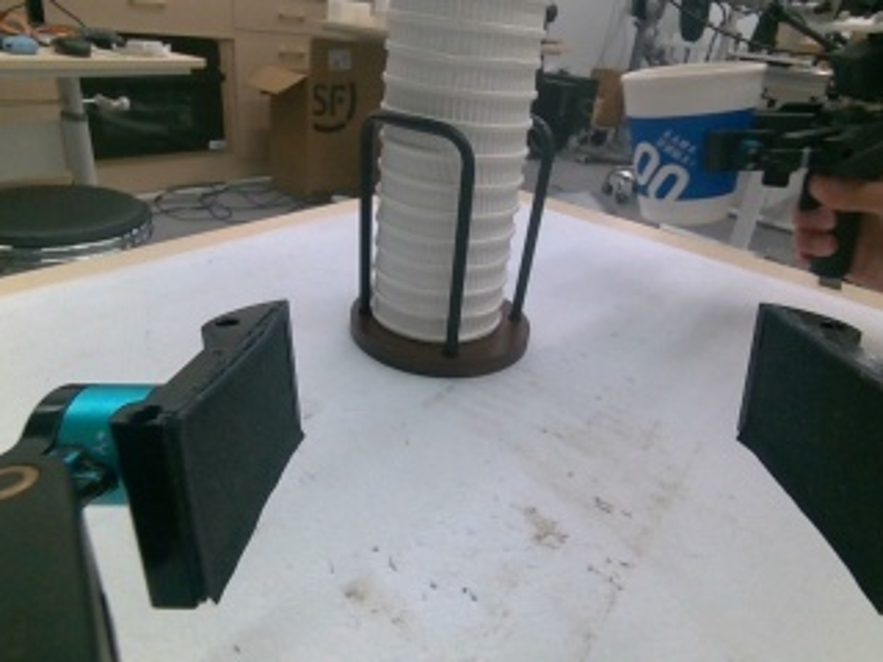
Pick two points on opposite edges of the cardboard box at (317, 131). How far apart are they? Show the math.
Real size ≈ 60.9 cm
Edges: (317, 39), (317, 194)
Size in the image = 194 - 39 = 155 px
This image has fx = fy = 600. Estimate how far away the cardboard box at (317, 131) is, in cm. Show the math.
Depth = focal length · real size / size in the image = 600 · 60.9 / 155 = 235.7 cm
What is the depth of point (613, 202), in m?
3.16
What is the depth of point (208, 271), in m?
0.41
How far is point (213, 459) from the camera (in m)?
0.07
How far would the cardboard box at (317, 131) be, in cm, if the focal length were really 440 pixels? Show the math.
Depth = focal length · real size / size in the image = 440 · 60.9 / 155 = 172.9 cm
